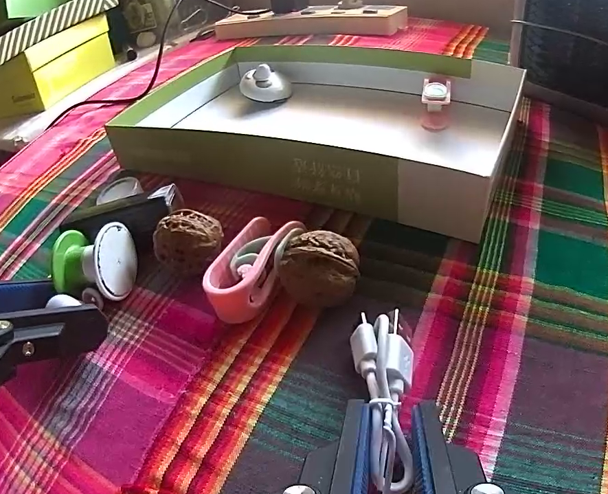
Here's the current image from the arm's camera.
Query: Report the depth value at point column 177, row 68. (in m) Answer in a sentence.
Result: The scene depth at point column 177, row 68 is 0.456 metres.
Query: Guess how far point column 410, row 198 is from the lens. (in m) Answer in a sentence.
Result: From the lens, point column 410, row 198 is about 0.175 metres away.
Query: Which of point column 368, row 439 and the green box seen at column 277, row 169 is at the front, depth-wise? Answer in a sentence.
Result: Between point column 368, row 439 and the green box seen at column 277, row 169, the lens is nearest to point column 368, row 439.
Query: Taking depth into account, what's the distance between point column 115, row 209 and the green box seen at column 277, row 169? (in m) Answer in a sentence.
Result: The straight-line distance between point column 115, row 209 and the green box seen at column 277, row 169 is 0.081 metres.
Query: Please tell me the depth of point column 263, row 124 as seen from the camera. (in m) Answer in a sentence.
Result: The camera sees point column 263, row 124 at a depth of 0.283 metres.
